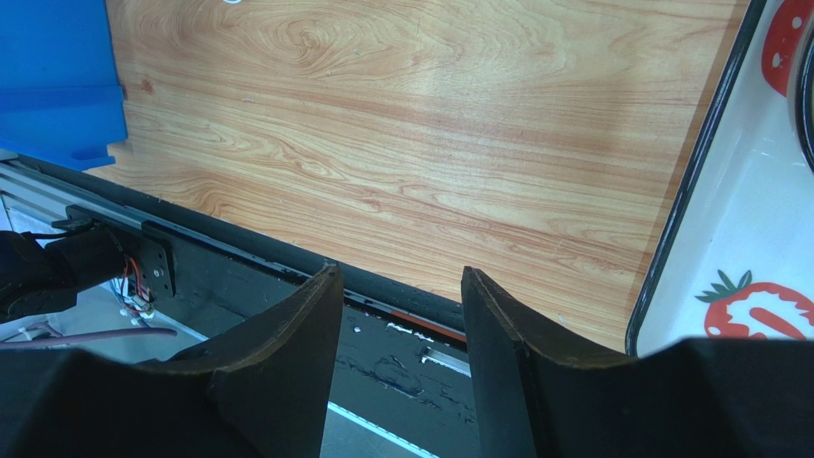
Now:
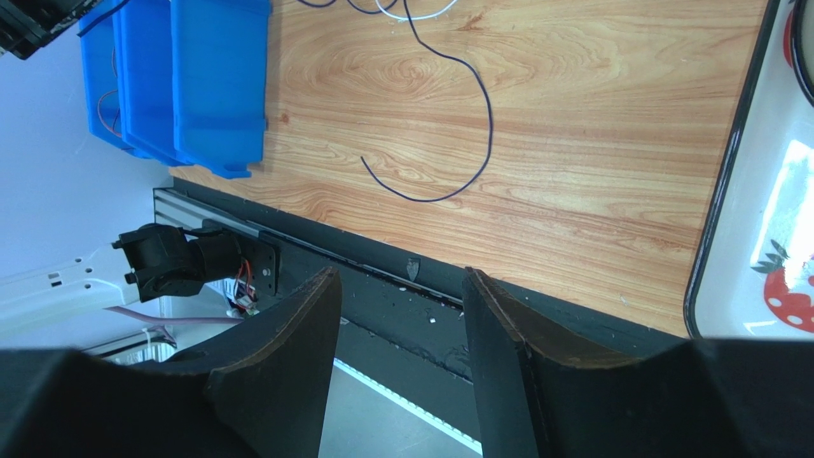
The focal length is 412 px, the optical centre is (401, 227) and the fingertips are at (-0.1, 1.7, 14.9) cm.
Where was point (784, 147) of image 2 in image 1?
[740, 176]
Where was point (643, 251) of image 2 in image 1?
[584, 271]
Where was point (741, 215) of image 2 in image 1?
[691, 245]
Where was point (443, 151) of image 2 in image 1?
[353, 144]
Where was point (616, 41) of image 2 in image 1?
[562, 21]
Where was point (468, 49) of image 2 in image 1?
[375, 14]
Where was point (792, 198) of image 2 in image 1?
[741, 230]
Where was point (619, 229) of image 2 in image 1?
[558, 246]
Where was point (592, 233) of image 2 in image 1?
[529, 249]
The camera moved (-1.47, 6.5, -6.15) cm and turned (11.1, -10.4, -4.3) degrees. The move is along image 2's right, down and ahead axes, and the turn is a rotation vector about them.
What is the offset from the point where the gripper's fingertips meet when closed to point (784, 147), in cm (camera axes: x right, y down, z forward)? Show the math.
Match in image 1: (740, 176)
Lens distortion: small
Corrected for the turn = (740, 176) rotated by (-11.1, 10.4, 4.3) degrees = (890, 288)
Disparity in y = 288 − 147 = 141 px
Pixels from centre = 288 − 227 = 61 px
Depth = (focal length × move down − pixels from centre × move ahead) / disparity = (412 × 6.5 − 61 × (-6.15)) / 141 = (2678 − (-375.15)) / 141 = 3053.15 / 141 = 21.7 cm
Right of the camera ≈ 20.4 cm
Down from the camera ≈ -4.3 cm
From the fingertips = (right, down, depth) − fingertips = (20.4, -4.3, 21.7) − (-0.1, 1.7, 14.9) = (20.5, -6.0, 6.8) cm
Between the fingers? no
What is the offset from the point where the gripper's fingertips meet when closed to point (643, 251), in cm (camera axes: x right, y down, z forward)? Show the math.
Match in image 1: (584, 271)
Lens distortion: small
Corrected for the turn = (584, 271) rotated by (-11.1, 10.4, 4.3) degrees = (687, 384)
Disparity in y = 384 − 251 = 133 px
Pixels from centre = 384 − 227 = 157 px
Depth = (focal length × move down − pixels from centre × move ahead) / disparity = (412 × 6.5 − 157 × (-6.15)) / 133 = (2678 − (-965.55)) / 133 = 3643.55 / 133 = 27.4 cm
Right of the camera ≈ 16.3 cm
Down from the camera ≈ 1.6 cm
From the fingertips = (right, down, depth) − fingertips = (16.3, 1.6, 27.4) − (-0.1, 1.7, 14.9) = (16.4, -0.1, 12.5) cm
Between the fingers? no
